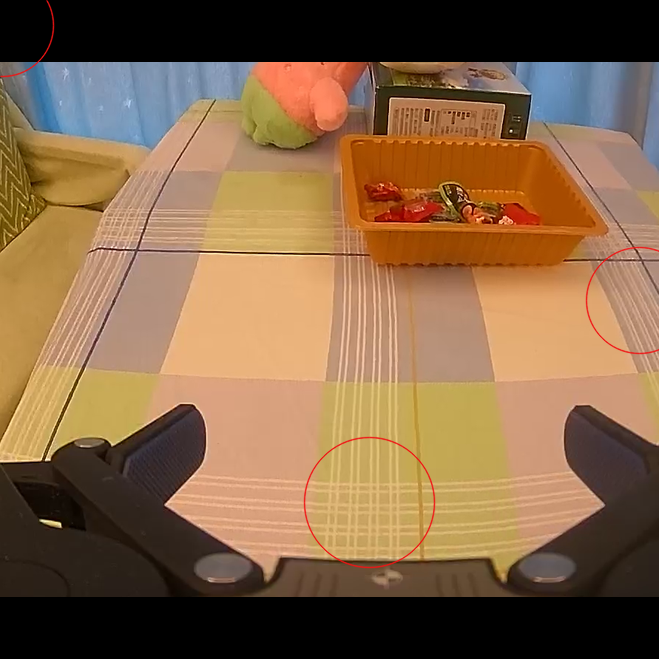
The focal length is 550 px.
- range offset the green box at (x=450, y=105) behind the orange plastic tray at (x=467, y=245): 107 millimeters
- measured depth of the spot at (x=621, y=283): 565 millimeters
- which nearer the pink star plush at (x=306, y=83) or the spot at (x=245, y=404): the spot at (x=245, y=404)
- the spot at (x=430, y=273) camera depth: 577 millimeters
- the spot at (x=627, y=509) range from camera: 69 millimeters
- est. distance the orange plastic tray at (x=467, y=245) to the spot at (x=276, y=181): 286 millimeters
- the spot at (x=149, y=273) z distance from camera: 572 millimeters
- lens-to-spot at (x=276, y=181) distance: 704 millimeters
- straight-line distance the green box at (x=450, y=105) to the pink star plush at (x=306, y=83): 202 millimeters
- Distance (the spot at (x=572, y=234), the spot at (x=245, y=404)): 360 millimeters
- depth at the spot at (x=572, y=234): 518 millimeters
